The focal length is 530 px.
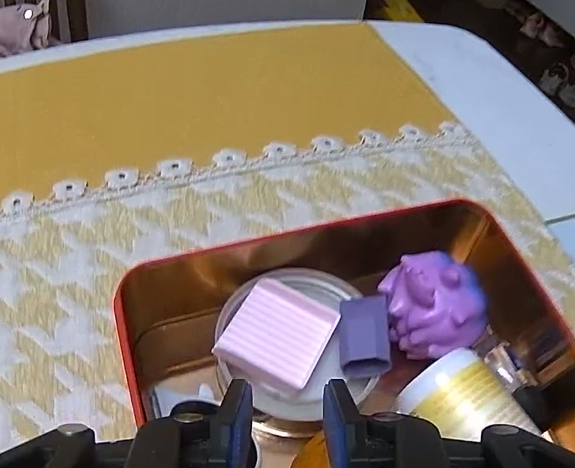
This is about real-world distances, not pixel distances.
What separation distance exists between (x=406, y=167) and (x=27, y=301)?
0.852 feet

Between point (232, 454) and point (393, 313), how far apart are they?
0.151 meters

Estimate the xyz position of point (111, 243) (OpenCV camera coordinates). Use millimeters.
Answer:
(-103, 5, 298)

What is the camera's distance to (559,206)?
1.189ft

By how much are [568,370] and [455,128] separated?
0.782ft

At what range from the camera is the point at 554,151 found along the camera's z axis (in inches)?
16.06

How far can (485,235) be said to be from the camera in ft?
0.848

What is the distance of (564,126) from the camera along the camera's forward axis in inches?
17.17

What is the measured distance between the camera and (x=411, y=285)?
0.233 metres

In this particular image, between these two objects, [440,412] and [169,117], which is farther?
[169,117]

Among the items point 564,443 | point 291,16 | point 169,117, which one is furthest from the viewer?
point 291,16

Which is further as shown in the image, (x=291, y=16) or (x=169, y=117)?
(x=291, y=16)

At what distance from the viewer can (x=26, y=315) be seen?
26.1 cm

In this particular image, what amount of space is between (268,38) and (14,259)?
0.298 m

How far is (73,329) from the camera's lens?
26.0cm

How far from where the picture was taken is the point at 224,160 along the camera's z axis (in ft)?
1.142

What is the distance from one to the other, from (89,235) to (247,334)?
0.438 feet

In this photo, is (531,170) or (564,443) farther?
(531,170)

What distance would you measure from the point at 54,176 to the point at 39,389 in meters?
0.152

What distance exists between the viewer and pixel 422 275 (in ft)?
0.761

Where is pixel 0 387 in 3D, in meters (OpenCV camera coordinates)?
(-0.146, 0.076, 0.233)

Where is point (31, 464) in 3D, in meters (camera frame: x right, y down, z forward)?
(-0.047, 0.042, 0.082)

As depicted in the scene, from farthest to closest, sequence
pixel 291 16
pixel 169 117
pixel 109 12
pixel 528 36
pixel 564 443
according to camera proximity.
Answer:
pixel 528 36
pixel 291 16
pixel 109 12
pixel 169 117
pixel 564 443
